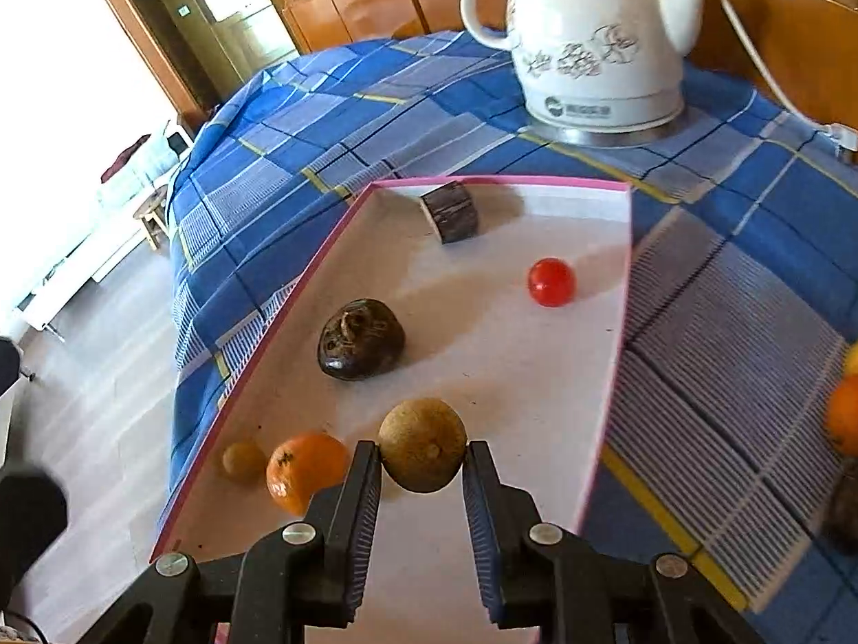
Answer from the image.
how far away is the red cherry tomato located at <552, 281> from the blue checked table located at <740, 287>
Answer in millimeters. Number only. Answer: 113
How wide does the red cherry tomato located at <552, 281> measure? Answer in millimeters. Number only. Answer: 26
Measure the small brown round fruit located at <423, 445> to the mandarin located at <306, 470>, straight line. Answer in millimeters. Number only. Answer: 82
